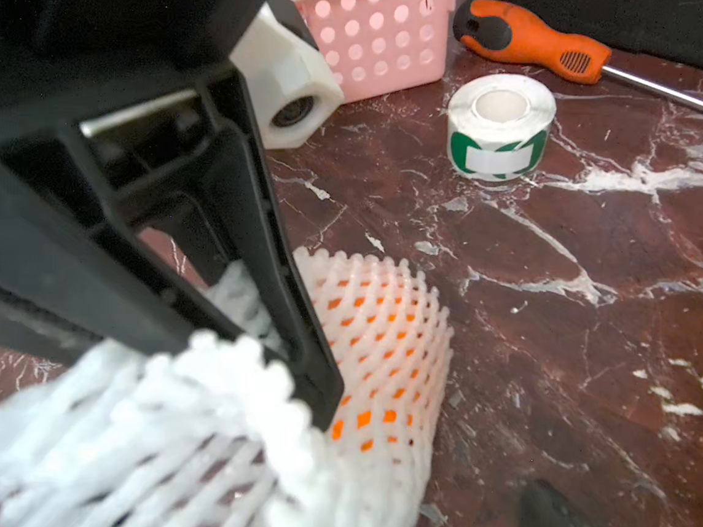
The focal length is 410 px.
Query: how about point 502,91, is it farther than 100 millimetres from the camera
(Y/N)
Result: Y
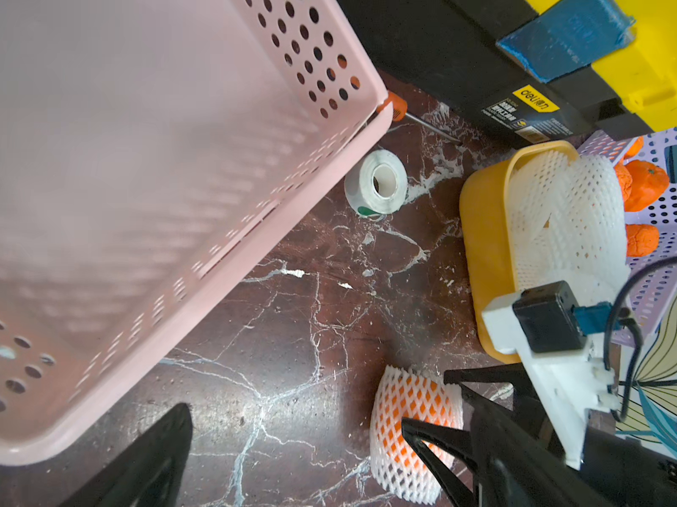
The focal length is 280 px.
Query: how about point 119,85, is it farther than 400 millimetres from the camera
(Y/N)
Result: N
